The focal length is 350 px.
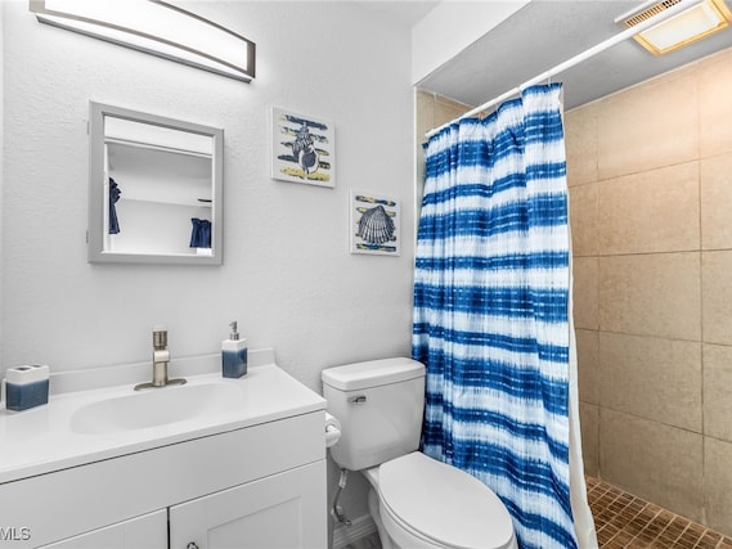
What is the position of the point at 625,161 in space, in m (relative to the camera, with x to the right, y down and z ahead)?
(1.44, -0.63, 2.01)

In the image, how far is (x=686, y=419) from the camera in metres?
1.77

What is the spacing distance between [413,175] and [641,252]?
1.29 m

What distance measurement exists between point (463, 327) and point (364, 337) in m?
0.46

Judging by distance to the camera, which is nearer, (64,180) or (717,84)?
(64,180)

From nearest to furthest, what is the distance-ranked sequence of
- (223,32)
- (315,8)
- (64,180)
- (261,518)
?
(261,518)
(64,180)
(223,32)
(315,8)

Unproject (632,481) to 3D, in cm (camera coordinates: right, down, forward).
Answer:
(143, 112, 195)

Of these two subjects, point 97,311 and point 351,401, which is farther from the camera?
point 351,401

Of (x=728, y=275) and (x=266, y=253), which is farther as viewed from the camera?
(x=728, y=275)

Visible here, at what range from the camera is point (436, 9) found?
5.61 feet

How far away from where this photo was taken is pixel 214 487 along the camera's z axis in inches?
31.7

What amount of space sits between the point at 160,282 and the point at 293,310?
51 cm

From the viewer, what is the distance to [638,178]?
1.96m

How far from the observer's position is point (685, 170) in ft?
5.89

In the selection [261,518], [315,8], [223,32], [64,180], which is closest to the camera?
[261,518]

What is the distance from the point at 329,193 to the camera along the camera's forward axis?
157cm

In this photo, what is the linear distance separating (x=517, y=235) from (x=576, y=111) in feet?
4.61

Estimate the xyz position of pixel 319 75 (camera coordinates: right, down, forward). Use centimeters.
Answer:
(-21, -88, 155)

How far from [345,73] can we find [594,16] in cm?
101

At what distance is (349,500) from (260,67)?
192cm

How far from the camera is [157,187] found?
3.87 ft

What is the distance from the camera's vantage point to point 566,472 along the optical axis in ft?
3.90

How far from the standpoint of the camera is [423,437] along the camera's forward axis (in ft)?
5.63
